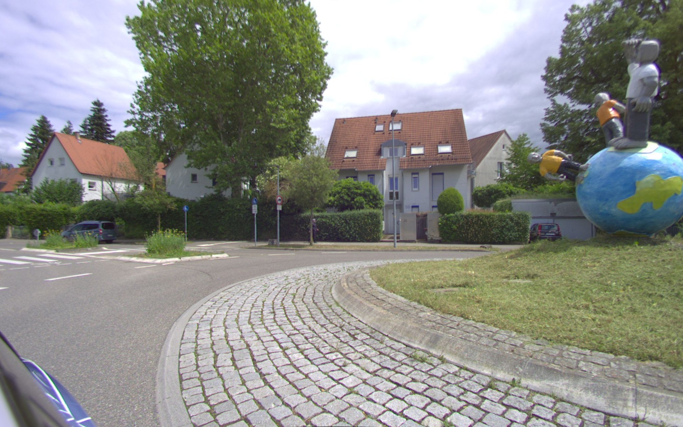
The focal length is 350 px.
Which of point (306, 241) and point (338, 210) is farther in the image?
point (338, 210)

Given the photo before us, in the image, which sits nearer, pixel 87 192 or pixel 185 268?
pixel 185 268

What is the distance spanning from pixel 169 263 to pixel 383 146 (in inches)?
851

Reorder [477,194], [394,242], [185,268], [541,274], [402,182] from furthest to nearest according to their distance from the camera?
[477,194] → [402,182] → [394,242] → [185,268] → [541,274]

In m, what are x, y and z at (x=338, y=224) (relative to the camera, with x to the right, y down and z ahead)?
(0.19, 0.89, 26.32)

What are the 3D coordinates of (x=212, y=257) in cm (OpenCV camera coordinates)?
(-557, 198, 1592)

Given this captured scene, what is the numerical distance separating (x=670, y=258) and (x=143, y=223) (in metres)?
32.9

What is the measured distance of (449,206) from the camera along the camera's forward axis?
2477 cm

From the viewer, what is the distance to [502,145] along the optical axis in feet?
155

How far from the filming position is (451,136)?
31.6 m

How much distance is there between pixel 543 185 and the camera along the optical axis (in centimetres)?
4022

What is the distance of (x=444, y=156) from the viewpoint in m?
29.7

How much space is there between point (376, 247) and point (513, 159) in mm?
31296

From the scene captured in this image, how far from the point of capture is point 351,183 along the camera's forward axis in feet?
89.6

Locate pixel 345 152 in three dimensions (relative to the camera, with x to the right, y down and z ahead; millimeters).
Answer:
(849, -5378, 32636)

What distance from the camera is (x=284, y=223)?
27.5 meters

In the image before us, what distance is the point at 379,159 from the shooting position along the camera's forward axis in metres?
31.0

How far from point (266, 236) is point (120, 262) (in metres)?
13.8

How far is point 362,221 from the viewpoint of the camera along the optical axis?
2605 cm

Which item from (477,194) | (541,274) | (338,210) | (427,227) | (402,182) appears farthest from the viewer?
(477,194)

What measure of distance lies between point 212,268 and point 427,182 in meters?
21.5

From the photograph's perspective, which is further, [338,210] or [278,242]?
[338,210]

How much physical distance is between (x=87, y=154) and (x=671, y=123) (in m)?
55.6
